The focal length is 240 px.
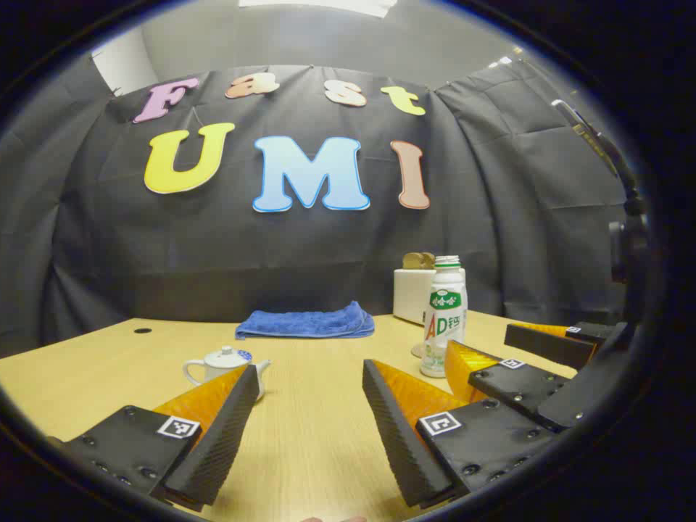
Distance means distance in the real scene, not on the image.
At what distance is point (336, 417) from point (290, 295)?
0.504 metres

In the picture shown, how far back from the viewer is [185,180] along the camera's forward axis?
1.942 feet

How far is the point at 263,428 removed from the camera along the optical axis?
0.183 metres

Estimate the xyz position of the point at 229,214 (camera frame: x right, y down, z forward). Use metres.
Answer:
(-0.361, -0.167, 0.635)

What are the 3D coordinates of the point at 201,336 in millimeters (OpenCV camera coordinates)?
(-386, 233, 502)

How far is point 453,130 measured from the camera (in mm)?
928

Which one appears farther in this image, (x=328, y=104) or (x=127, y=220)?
(x=328, y=104)

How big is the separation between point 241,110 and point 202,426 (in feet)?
3.428

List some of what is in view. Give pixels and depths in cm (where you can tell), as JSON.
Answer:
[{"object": "table", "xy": [303, 449]}, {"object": "lidded teapot", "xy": [223, 364], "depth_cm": 23.1}]

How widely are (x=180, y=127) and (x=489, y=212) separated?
4.423ft

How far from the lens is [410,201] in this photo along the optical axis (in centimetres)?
81.3

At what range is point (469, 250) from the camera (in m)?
0.862

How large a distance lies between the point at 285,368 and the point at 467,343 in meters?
0.394

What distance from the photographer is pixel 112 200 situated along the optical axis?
1.602 ft

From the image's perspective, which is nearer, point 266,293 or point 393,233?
point 266,293

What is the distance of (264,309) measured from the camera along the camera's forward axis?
2.190 feet

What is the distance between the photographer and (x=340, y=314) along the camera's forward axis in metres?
0.678

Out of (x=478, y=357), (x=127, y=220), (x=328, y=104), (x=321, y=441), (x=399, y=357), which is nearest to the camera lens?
(x=478, y=357)
